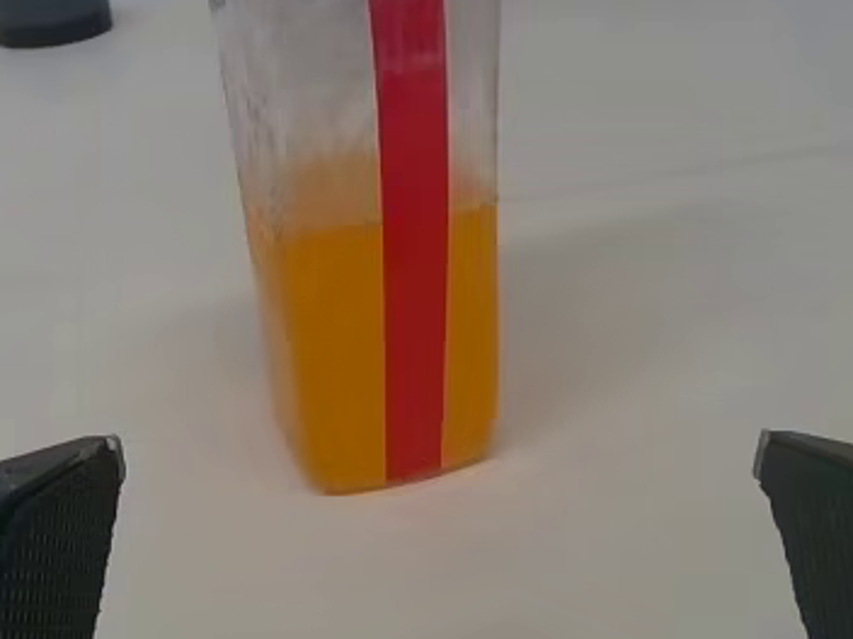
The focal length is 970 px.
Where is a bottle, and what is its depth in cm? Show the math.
Location: (359, 139)
Opposite edges: (233, 147), (497, 139)
Apparent size = √((497 - 233)² + (147 - 139)²) = 264 px
Physical size ≈ 4.8 cm
Distance from the camera = focal length · physical size / apparent size = 970 · 4.8 / 264 = 17.6 cm
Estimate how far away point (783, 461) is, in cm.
9.9
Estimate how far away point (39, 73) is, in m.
0.475
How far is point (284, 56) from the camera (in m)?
0.159
